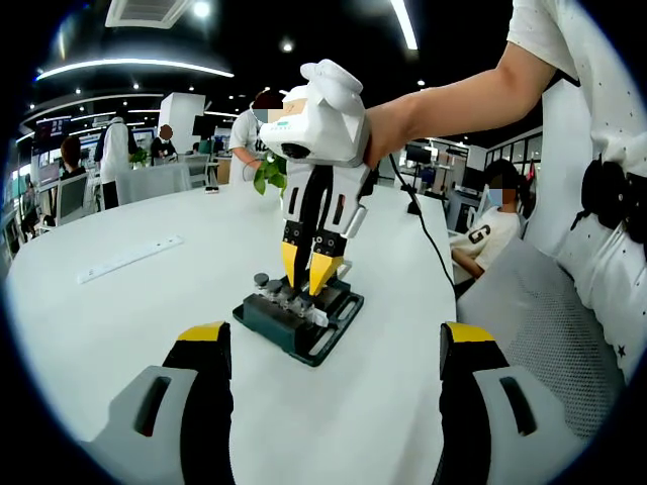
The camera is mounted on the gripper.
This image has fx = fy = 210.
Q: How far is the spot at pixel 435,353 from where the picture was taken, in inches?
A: 9
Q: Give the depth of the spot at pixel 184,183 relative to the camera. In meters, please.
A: 0.94
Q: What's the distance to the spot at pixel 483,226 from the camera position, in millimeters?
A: 859
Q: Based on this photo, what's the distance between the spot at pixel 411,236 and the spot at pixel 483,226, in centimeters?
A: 52
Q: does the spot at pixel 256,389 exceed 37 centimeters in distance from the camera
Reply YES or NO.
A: NO
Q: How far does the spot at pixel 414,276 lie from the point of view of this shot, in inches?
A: 17
